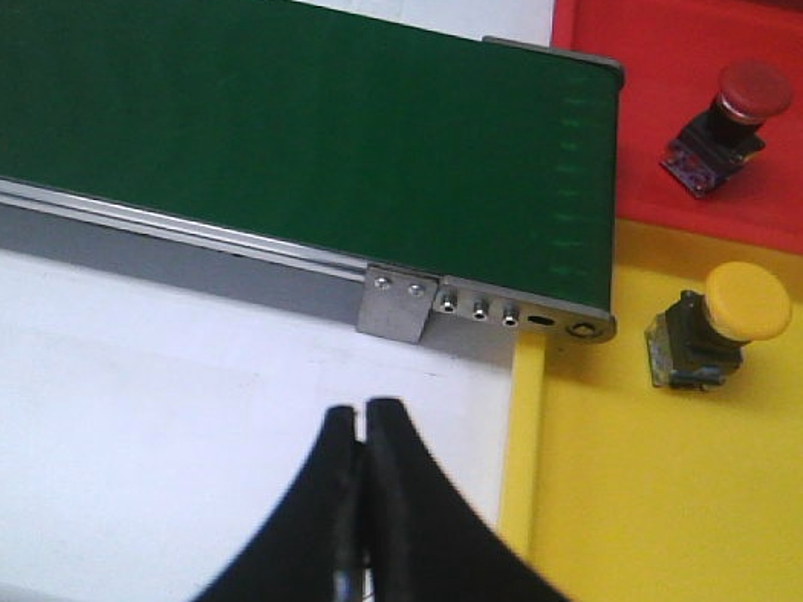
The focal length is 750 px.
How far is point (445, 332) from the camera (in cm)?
39.9
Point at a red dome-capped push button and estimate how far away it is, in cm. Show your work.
Pixel: (754, 89)
Opposite edges: (719, 91), (791, 91)
Span in pixels = 791 − 719 = 72 px
Physical span ≈ 3.6 cm
Distance from the camera = focal length × physical span ÷ span in pixels = 750 × 3.6 ÷ 72 = 37.5 cm
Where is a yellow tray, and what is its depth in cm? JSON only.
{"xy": [687, 514], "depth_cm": 35.8}
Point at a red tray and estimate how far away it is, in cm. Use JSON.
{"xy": [679, 2], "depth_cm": 54.0}
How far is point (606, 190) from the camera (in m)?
0.366
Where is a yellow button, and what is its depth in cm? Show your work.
Pixel: (748, 303)
Opposite edges: (705, 301), (789, 301)
Span in pixels = 789 − 705 = 84 px
Physical span ≈ 3.7 cm
Distance from the camera = focal length × physical span ÷ span in pixels = 750 × 3.7 ÷ 84 = 33.0 cm
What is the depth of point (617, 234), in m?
0.415
